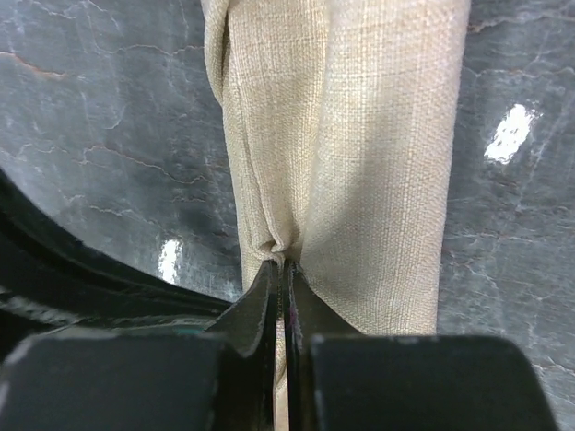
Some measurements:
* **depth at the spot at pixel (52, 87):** 6.7 in.
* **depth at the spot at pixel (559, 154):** 4.1 in.
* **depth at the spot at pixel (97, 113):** 6.5 in.
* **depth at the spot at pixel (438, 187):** 4.2 in.
